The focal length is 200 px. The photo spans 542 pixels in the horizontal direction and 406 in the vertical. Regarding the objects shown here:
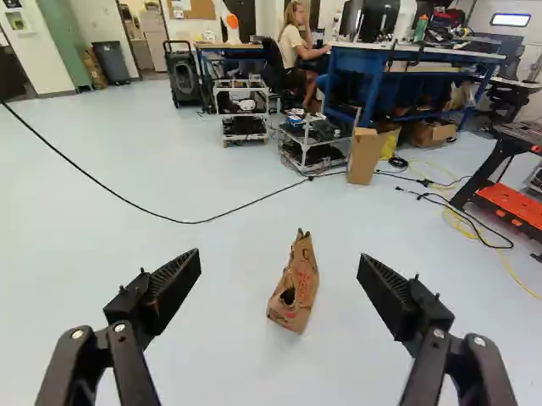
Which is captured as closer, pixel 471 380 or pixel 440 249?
pixel 471 380

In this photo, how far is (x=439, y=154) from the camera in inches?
94.76

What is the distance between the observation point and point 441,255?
49.41 inches

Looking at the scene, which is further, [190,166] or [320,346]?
[190,166]

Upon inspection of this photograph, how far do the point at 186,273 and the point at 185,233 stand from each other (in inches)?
52.94

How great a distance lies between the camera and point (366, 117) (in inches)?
73.34

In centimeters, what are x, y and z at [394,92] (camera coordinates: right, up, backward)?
(113.0, 115.0, -193.9)

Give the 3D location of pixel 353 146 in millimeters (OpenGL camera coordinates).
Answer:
(642, 546, -1707)

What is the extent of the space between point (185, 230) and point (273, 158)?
1.231 meters

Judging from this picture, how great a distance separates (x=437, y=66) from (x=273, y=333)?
272.8cm

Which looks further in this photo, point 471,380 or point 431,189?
point 431,189

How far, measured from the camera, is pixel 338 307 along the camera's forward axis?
99.9cm

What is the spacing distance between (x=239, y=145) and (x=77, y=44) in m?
5.183

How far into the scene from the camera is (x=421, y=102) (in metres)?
2.255

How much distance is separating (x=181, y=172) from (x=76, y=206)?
2.739 ft

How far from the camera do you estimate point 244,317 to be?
38.02 inches

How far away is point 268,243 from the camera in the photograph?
131.3 cm

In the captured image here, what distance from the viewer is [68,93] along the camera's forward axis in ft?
14.374

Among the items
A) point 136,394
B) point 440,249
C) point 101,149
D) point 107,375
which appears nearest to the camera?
point 136,394

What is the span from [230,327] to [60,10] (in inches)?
269.10

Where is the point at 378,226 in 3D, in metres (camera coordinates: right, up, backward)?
(0.727, -0.109, -1.445)

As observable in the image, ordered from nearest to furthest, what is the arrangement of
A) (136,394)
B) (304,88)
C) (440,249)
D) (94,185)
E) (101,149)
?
(136,394) < (440,249) < (94,185) < (101,149) < (304,88)

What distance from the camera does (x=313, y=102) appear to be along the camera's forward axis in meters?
3.216
